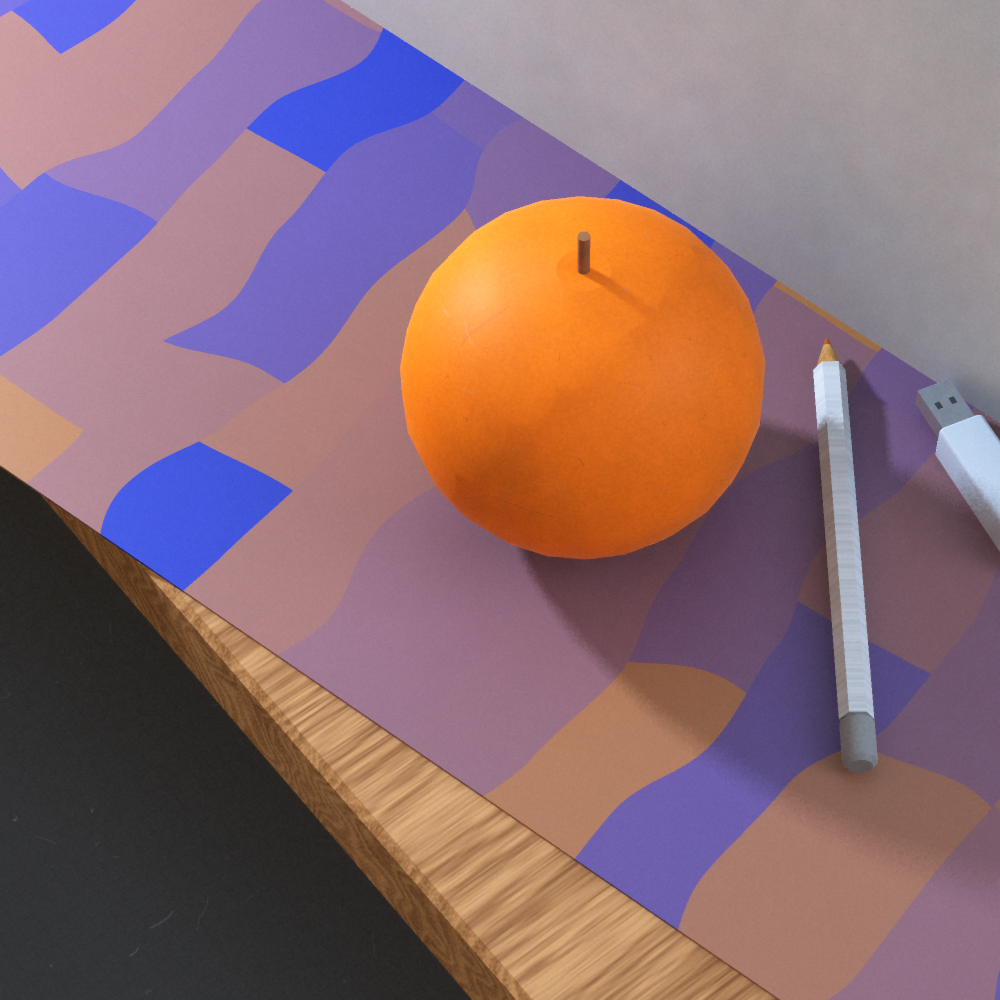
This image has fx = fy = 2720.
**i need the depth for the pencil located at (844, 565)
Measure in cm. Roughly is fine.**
57 cm

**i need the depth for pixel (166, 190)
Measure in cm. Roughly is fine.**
65 cm

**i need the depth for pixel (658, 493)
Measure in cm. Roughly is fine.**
54 cm

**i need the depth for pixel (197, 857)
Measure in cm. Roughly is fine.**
149 cm

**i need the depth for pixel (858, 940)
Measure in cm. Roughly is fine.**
53 cm

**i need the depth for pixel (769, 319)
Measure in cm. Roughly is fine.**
62 cm

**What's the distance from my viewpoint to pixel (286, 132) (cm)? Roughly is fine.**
66 cm

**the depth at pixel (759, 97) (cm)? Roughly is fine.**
59 cm

